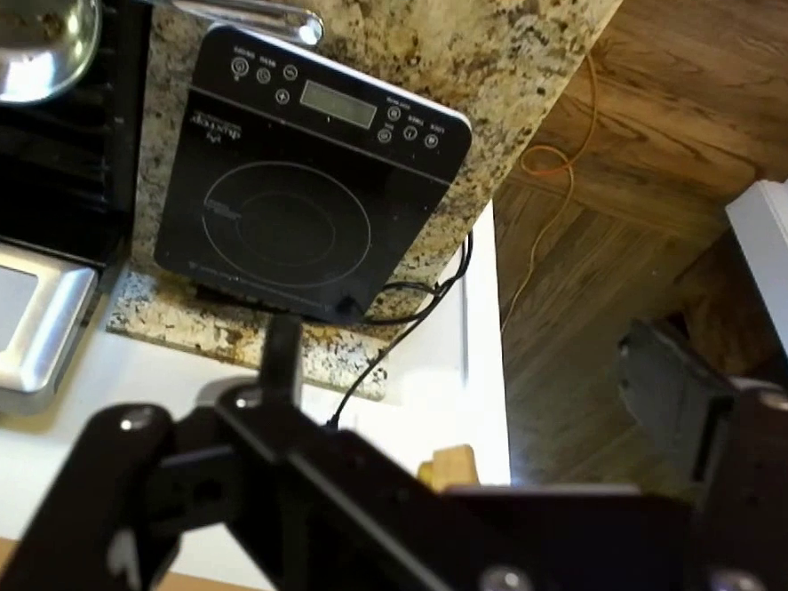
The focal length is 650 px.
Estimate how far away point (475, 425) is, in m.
1.007
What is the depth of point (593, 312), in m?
2.343
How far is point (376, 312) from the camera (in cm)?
98.3
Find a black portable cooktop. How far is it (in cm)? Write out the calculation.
Position in the image: (320, 155)
Endpoints: (178, 143), (425, 221)
Size in pixels = √((425 − 178)² + (221 − 143)²) = 259 px
Physical size ≈ 29.0 cm
Depth = focal length × physical size / size in pixels = 650 × 29.0 / 259 = 72.8 cm
